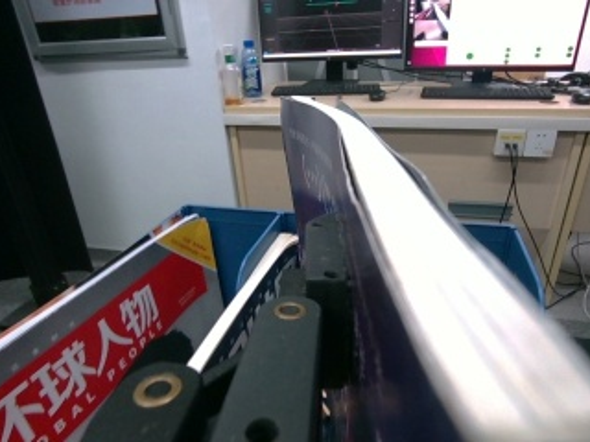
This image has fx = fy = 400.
[INFO] point-to-point distance the red-covered magazine at pixel 67,360–point 107,23: 1.52 m.
[INFO] point 504,181 distance from lens: 1.30 m.
[INFO] lens-to-point 487,183 distance: 1.32 m.
